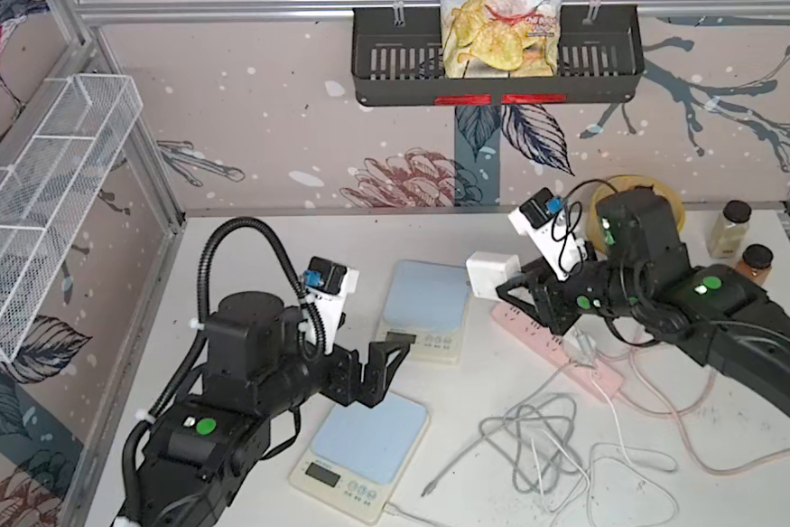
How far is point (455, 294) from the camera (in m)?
1.082
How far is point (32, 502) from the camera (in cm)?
87.0
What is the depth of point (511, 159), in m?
1.205
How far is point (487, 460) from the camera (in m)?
0.926
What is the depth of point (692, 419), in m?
0.960
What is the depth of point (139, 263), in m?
1.182
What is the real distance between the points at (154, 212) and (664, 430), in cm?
97.2
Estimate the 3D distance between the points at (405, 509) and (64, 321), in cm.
56.3
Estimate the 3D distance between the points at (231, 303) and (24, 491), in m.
0.522
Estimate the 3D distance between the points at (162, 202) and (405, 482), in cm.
71.1
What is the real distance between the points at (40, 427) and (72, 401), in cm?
11.5
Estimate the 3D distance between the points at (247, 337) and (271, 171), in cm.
72.8
